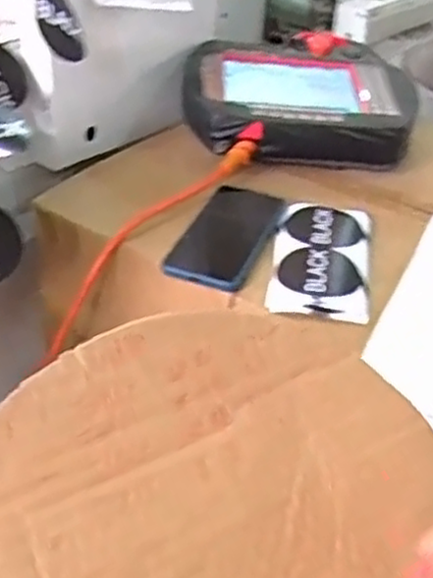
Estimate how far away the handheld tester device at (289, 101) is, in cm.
90.0
